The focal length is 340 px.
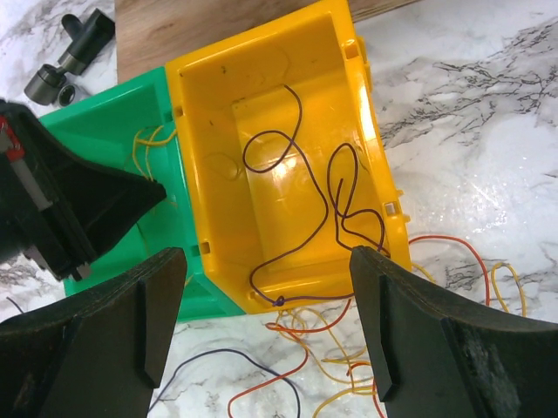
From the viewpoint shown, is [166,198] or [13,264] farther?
[13,264]

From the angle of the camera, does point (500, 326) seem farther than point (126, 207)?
No

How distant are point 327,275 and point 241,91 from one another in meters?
0.153

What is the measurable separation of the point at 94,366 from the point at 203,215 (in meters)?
0.142

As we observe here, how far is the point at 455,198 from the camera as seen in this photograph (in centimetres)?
24.4

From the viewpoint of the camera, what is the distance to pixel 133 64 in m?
0.354

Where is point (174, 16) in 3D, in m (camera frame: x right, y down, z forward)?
(-0.107, -0.196, 0.342)

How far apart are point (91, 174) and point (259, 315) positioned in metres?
0.165

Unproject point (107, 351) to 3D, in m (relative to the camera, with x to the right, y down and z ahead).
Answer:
(-0.043, 0.035, 0.083)

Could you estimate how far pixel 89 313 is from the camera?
78 millimetres

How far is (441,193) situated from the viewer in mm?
248

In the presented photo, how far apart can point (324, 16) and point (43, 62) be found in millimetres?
408

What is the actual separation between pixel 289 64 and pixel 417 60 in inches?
4.20

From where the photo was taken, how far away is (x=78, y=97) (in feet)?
1.238

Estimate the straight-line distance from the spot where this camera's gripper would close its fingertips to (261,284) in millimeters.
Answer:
99

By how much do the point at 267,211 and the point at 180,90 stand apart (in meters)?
0.112

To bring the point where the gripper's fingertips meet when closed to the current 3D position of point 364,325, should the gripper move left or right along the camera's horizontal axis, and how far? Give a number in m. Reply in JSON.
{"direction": "right", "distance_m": 0.038}

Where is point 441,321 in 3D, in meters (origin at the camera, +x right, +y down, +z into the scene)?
(0.032, 0.023, 0.069)

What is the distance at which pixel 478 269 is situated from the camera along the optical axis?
233 millimetres

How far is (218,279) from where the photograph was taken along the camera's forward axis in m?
0.217

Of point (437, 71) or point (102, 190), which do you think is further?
point (437, 71)

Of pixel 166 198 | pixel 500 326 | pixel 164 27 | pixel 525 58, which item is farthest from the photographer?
pixel 164 27

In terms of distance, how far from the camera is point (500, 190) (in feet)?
0.770

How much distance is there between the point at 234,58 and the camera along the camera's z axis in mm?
217

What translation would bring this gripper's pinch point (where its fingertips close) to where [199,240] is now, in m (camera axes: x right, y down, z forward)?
(-0.046, -0.001, 0.066)

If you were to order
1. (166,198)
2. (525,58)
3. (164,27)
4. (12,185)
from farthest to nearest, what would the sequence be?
(164,27) → (166,198) → (525,58) → (12,185)

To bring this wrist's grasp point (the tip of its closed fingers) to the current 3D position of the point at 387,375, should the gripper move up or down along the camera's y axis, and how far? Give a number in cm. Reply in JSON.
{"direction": "down", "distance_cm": 3.0}
